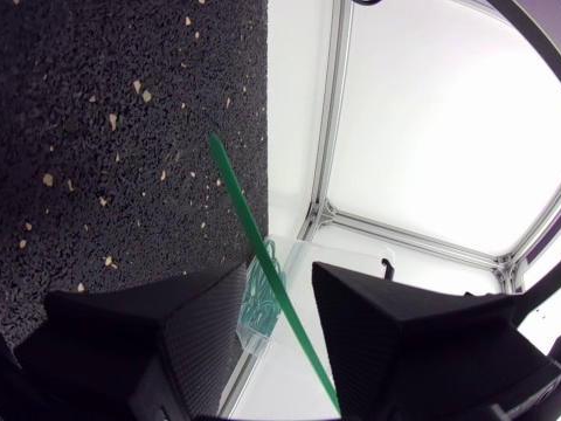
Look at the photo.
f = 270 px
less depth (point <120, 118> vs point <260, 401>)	point <120, 118>
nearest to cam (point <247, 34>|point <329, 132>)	point <247, 34>
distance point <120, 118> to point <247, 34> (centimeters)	12.4
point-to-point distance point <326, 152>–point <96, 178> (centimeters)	63.2
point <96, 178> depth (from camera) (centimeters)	9.6
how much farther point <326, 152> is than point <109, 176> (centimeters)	57.5
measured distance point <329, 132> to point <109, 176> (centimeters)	59.7
